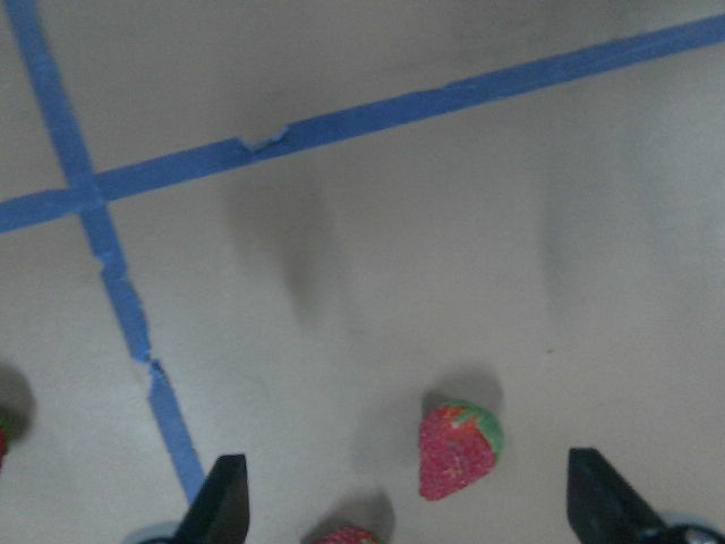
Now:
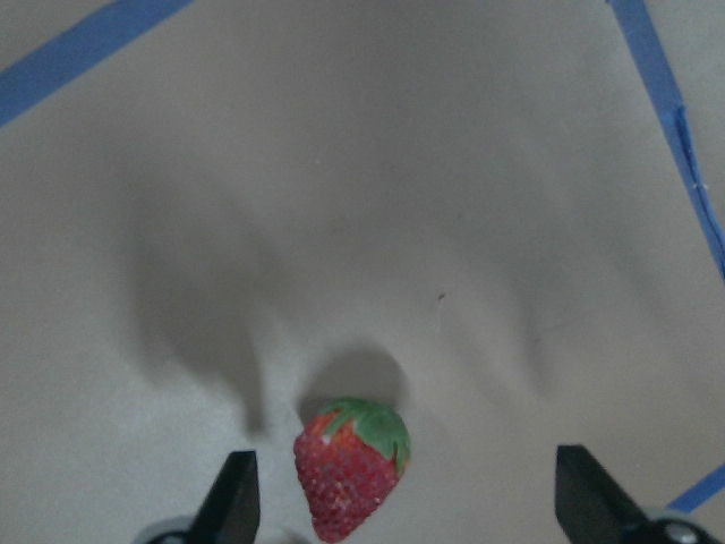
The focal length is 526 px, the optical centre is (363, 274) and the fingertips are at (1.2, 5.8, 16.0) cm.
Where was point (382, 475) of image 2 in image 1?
[486, 461]
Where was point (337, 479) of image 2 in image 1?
[456, 454]
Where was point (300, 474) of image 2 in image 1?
[423, 443]
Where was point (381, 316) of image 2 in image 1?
[504, 351]
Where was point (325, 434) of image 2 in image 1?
[454, 421]
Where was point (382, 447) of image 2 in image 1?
[493, 442]
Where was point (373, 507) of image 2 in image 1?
[470, 482]
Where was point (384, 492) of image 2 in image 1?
[481, 474]
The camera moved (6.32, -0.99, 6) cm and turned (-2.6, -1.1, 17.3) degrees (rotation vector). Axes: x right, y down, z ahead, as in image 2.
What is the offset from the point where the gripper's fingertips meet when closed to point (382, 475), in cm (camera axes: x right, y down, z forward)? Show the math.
Same point in image 1: (486, 461)
Lens distortion: small
Corrected for the turn = (486, 461) rotated by (2.6, 1.1, -17.3) degrees = (541, 390)
Disparity in x = 541 - 382 = 159 px
Pixels from centre = 541 - 363 = 178 px
Depth = (focal length · move right - pixels from centre · move ahead) / disparity = (526 · 6.32 - 178 · 6) / 159 = (3324.32 - 1068) / 159 = 2256.32 / 159 = 14.2 cm
Right of the camera = (x - centre x) · depth / focal length = (382 - 363) · 14.2 / 526 = 0.5 cm
Down from the camera = (y - centre y) · depth / focal length = (475 - 274) · 14.2 / 526 = 5.4 cm
From the fingertips = (right, down, depth) - fingertips = (0.5, 5.4, 14.2) - (1.2, 5.8, 16.0) = (-0.7, -0.4, -1.8) cm
Between the fingers? yes
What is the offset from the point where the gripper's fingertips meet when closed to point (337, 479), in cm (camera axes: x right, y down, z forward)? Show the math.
Same point in image 1: (456, 454)
Lens distortion: small
Corrected for the turn = (456, 454) rotated by (2.6, 1.1, -17.3) degrees = (510, 392)
Disparity in x = 510 - 337 = 173 px
Pixels from centre = 510 - 363 = 147 px
Depth = (focal length · move right - pixels from centre · move ahead) / disparity = (526 · 6.32 - 147 · 6) / 173 = (3324.32 - 882) / 173 = 2442.32 / 173 = 14.1 cm
Right of the camera = (x - centre x) · depth / focal length = (337 - 363) · 14.1 / 526 = -0.7 cm
Down from the camera = (y - centre y) · depth / focal length = (479 - 274) · 14.1 / 526 = 5.5 cm
From the fingertips = (right, down, depth) - fingertips = (-0.7, 5.5, 14.1) - (1.2, 5.8, 16.0) = (-1.9, -0.3, -1.9) cm
Between the fingers? yes
